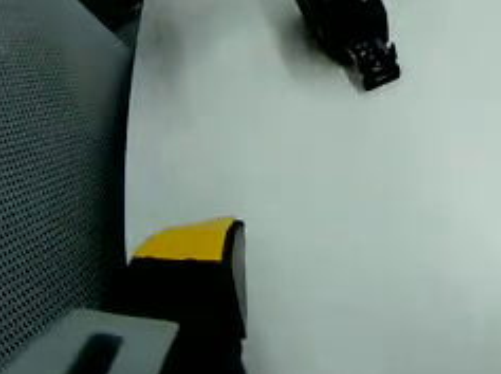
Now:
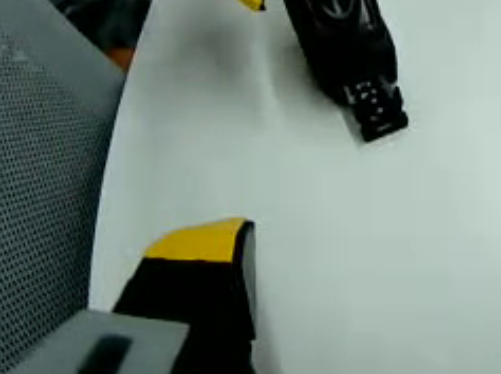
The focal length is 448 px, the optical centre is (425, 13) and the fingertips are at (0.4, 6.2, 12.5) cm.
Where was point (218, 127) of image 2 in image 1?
[233, 90]
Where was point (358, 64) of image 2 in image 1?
[355, 29]
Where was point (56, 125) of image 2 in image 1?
[78, 98]
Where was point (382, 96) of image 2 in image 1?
[378, 53]
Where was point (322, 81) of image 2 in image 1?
[324, 43]
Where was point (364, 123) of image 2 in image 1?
[366, 74]
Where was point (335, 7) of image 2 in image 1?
out of view
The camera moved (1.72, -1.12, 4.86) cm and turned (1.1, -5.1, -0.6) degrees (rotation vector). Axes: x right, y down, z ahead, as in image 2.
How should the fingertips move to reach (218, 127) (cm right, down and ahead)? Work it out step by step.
Same point in image 1: (233, 90)
Lens distortion: too large to triangulate
Depth ≈ 23.2 cm
Right of the camera ≈ -11.9 cm
Down from the camera ≈ 6.6 cm
Offset = (right, down, depth) - fingertips = (-11.9, 6.6, 23.2) - (0.4, 6.2, 12.5) = (-12.3, 0.4, 10.7) cm
If I closed now, would that point be between the fingertips? no
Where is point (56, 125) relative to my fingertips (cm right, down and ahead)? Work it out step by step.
Same point in image 1: (78, 98)
Lens distortion: too large to triangulate
Depth ≈ 20.6 cm
Right of the camera ≈ -23.6 cm
Down from the camera ≈ 7.2 cm
Offset = (right, down, depth) - fingertips = (-23.6, 7.2, 20.6) - (0.4, 6.2, 12.5) = (-24.0, 1.0, 8.1) cm
If I closed now, would that point be between the fingertips? no
